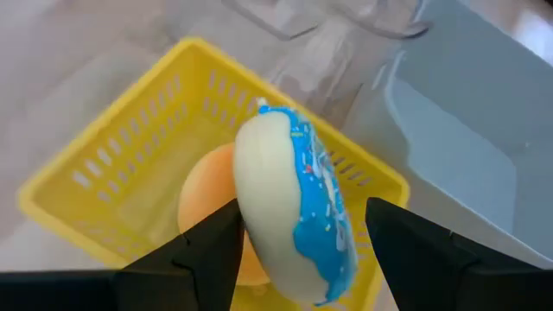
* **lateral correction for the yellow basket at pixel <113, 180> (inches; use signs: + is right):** -3.9
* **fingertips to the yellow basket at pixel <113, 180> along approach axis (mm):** 40
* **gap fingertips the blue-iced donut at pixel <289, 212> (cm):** 2.9
